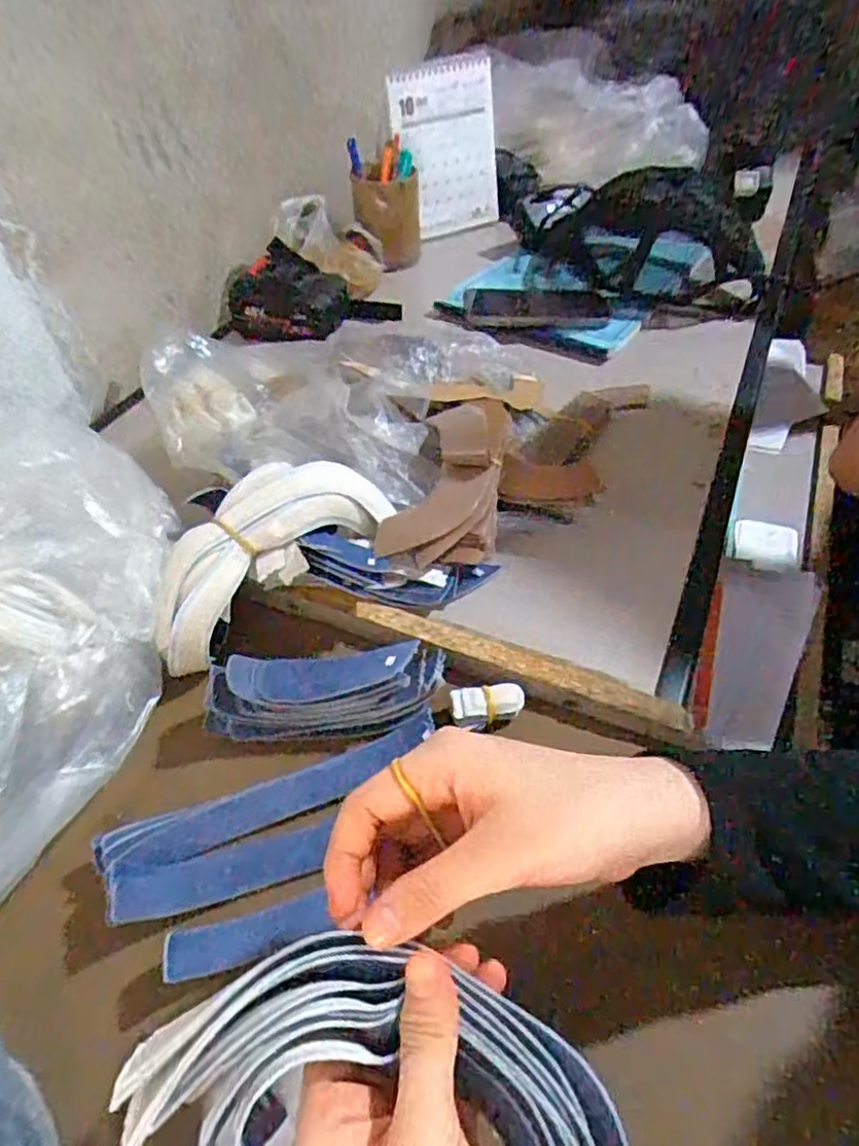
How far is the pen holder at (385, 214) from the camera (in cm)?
88.5
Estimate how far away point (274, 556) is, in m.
0.42
